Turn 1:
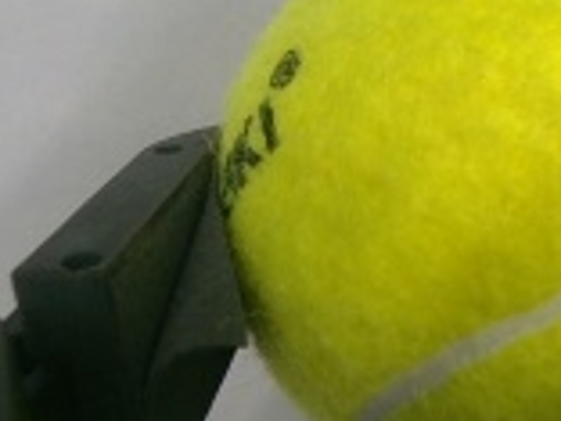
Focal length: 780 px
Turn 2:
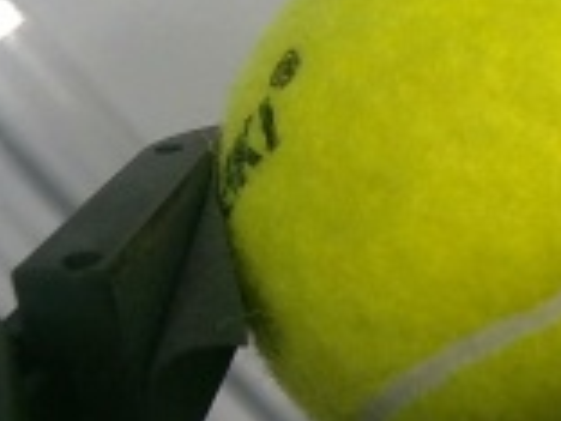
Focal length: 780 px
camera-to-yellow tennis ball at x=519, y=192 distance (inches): 3
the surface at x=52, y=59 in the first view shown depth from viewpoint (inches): 7
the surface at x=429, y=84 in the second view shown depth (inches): 3
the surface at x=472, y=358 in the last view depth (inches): 3
